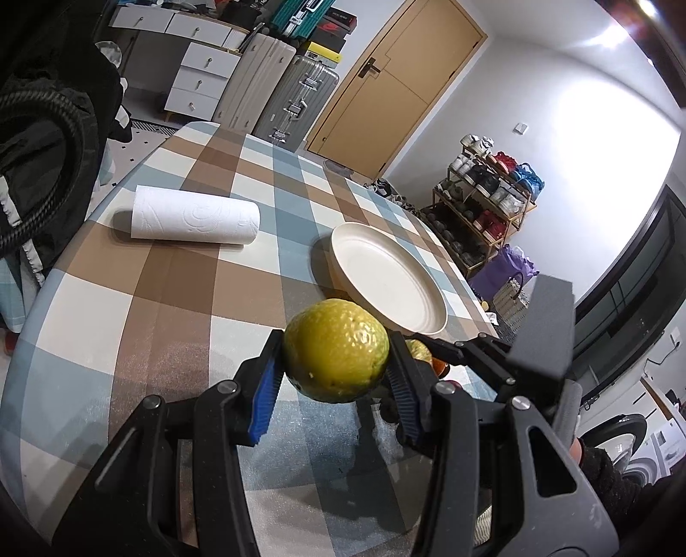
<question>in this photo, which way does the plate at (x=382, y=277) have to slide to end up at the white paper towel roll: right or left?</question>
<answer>left</answer>
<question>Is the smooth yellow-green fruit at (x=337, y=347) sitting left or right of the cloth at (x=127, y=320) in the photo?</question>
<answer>right</answer>
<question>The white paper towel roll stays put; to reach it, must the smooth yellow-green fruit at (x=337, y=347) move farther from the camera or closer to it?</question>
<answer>farther</answer>
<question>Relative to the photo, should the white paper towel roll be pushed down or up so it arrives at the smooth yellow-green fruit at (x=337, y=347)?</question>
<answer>down</answer>
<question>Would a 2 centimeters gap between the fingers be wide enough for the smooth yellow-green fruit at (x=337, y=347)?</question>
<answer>no</answer>
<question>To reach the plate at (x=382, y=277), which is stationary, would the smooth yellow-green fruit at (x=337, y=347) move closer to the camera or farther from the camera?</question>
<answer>farther</answer>
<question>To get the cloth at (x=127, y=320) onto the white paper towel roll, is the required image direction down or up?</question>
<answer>up</answer>
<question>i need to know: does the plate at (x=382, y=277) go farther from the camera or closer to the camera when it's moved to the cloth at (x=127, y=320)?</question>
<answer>closer</answer>
